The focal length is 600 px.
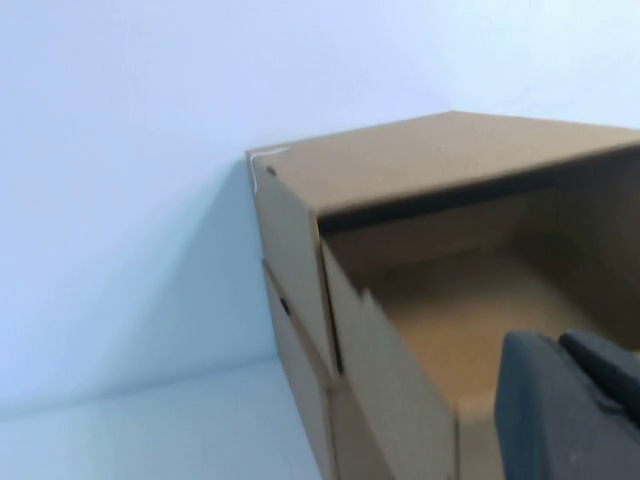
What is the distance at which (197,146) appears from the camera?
59.2 centimetres

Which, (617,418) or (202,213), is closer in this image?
(617,418)

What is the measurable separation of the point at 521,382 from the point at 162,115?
1.725 feet

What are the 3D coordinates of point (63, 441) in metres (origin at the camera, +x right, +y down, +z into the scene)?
(-0.266, 0.207, 0.651)

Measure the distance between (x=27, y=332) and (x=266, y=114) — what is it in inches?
13.17

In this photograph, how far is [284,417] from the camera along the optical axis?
641mm

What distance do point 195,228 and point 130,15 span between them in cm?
20.9

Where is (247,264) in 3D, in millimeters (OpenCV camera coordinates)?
(-72, 18, 659)

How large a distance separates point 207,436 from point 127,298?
6.57 inches

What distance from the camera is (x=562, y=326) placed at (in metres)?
0.432

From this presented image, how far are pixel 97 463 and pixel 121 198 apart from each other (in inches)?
10.43

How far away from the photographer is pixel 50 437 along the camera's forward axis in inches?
25.99

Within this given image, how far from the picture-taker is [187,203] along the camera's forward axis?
0.614m

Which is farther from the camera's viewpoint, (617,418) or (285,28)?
(285,28)

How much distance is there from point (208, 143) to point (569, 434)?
1.793 ft

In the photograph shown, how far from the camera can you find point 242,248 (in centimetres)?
64.9

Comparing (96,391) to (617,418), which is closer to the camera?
(617,418)

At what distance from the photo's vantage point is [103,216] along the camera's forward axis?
1.969 ft

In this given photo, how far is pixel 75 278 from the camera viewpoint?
2.039 ft

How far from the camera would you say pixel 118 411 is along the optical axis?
692mm

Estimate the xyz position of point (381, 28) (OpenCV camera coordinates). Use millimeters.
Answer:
(65, -211, 585)
